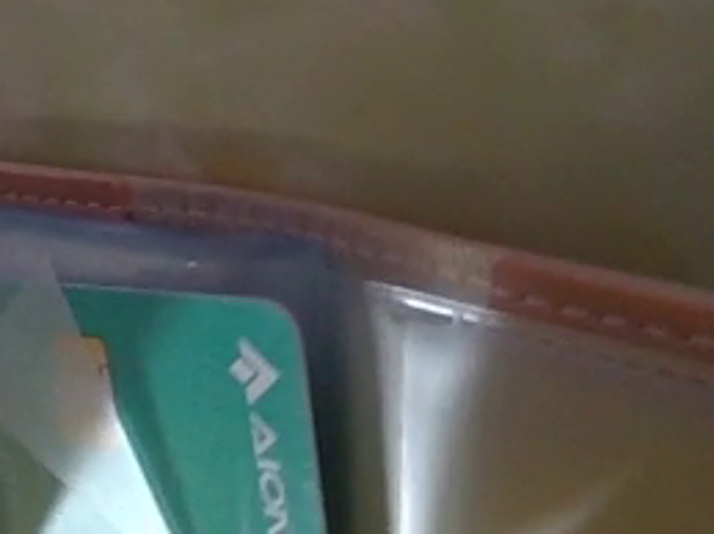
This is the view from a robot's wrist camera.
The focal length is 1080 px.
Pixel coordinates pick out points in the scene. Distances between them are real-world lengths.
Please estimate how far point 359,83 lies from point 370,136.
Approximately 0.4 cm.

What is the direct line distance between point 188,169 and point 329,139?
Somewhere around 1.7 cm.

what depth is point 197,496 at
About 10.4 cm from the camera.

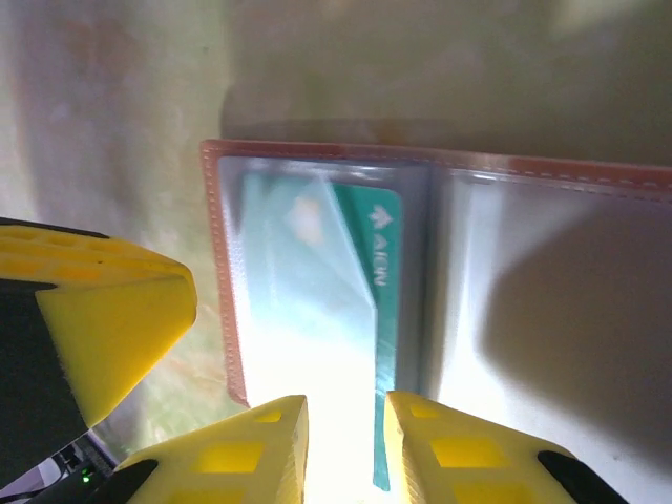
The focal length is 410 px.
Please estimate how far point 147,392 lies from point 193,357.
Approximately 7.8 cm.

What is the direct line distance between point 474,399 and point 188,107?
Somewhere around 13.1 cm.

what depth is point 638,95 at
About 6.8 cm from the camera.

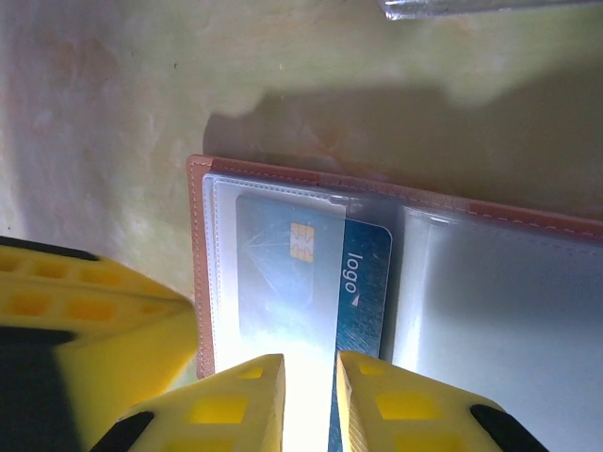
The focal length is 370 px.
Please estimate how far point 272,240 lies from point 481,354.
Approximately 6.6 cm.

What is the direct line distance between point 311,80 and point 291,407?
Somewhere around 11.1 cm.

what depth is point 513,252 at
About 8.1 cm from the camera.

